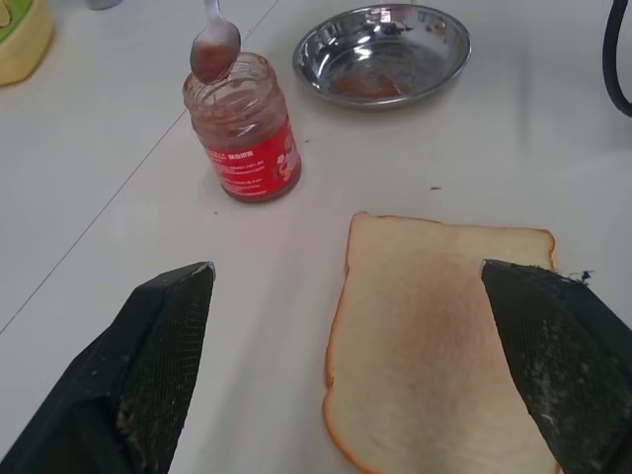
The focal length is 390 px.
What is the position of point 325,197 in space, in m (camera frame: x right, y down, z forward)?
(0.006, -0.028, 0.254)

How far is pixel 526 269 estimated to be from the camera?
0.285 ft

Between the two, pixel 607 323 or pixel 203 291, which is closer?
pixel 607 323

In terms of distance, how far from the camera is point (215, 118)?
0.209 metres

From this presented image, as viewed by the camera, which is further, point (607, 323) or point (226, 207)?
point (226, 207)

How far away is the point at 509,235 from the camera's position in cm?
20.2

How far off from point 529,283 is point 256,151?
173 millimetres

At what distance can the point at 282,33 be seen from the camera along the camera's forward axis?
391 millimetres

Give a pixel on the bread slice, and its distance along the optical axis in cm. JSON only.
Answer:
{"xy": [444, 346], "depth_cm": 17.5}

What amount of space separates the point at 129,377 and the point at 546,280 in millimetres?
79

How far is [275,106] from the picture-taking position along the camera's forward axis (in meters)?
0.216

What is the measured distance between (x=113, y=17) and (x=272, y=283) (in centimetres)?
46.2

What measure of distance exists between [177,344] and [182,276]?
15 millimetres

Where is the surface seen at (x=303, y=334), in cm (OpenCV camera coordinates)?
(-0.6, 4.9, 20.1)

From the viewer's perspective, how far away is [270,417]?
180 millimetres

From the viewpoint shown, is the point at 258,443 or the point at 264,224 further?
the point at 264,224

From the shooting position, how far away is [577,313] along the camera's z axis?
0.220ft

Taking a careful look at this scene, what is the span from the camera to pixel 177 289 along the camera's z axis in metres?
0.077
